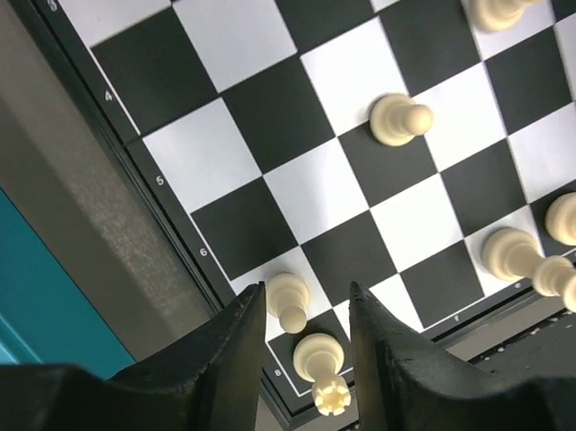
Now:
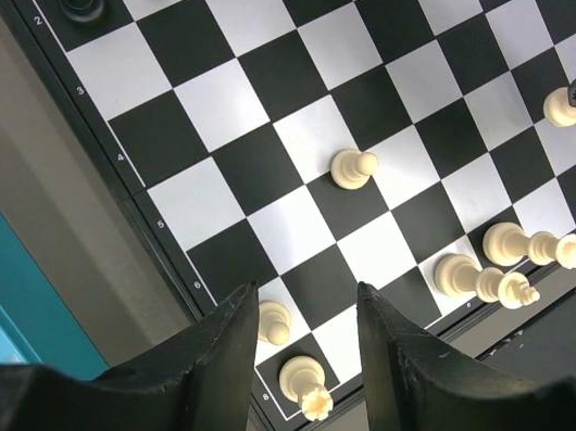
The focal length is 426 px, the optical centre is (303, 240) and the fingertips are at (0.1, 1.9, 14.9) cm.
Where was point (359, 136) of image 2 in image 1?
[410, 75]
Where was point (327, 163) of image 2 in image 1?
[366, 110]
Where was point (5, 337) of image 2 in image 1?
out of view
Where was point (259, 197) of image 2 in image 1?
[279, 150]
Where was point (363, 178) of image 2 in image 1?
[409, 135]
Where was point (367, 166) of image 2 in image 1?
[417, 122]
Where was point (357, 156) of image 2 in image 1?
[404, 108]
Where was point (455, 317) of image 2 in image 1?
[499, 298]
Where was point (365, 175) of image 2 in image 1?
[413, 132]
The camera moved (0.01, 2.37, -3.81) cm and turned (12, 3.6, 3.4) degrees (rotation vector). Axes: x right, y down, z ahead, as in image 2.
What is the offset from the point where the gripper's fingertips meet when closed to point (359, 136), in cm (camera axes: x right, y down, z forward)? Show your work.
Same point in image 1: (410, 75)
Lens distortion: small
Without the rotation = (410, 75) rotated by (-12, -3.6, -3.4) degrees = (370, 168)
Parallax in y = 168 - 136 = 32 px
Pixels from centre = 168 - 240 = -72 px
Depth = (focal length * move down - pixels from centre * move ahead) / parallax = (426 * 2.37 - (-72) * (-3.81)) / 32 = (1009.62 - 274.32) / 32 = 735.3 / 32 = 23.0 cm
Right of the camera = (x - centre x) * depth / focal length = (359 - 303) * 23.0 / 426 = 3.0 cm
Down from the camera = (y - centre y) * depth / focal length = (136 - 240) * 23.0 / 426 = -5.6 cm
Offset = (right, down, depth) - fingertips = (3.0, -5.6, 23.0) - (0.1, 1.9, 14.9) = (2.9, -7.5, 8.1) cm
Would the fingertips close on that exact spot? no
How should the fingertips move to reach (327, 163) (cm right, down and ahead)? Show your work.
Same point in image 1: (366, 110)
Lens distortion: small
Without the rotation = (366, 110) rotated by (-12, -3.6, -3.4) degrees = (332, 201)
Parallax in y = 201 - 163 = 38 px
Pixels from centre = 201 - 240 = -39 px
Depth = (focal length * move down - pixels from centre * move ahead) / parallax = (426 * 2.37 - (-39) * (-3.81)) / 38 = (1009.62 - 148.59) / 38 = 861.03 / 38 = 22.7 cm
Right of the camera = (x - centre x) * depth / focal length = (327 - 303) * 22.7 / 426 = 1.3 cm
Down from the camera = (y - centre y) * depth / focal length = (163 - 240) * 22.7 / 426 = -4.1 cm
Offset = (right, down, depth) - fingertips = (1.3, -4.1, 22.7) - (0.1, 1.9, 14.9) = (1.2, -6.0, 7.8) cm
Would the fingertips close on that exact spot? no
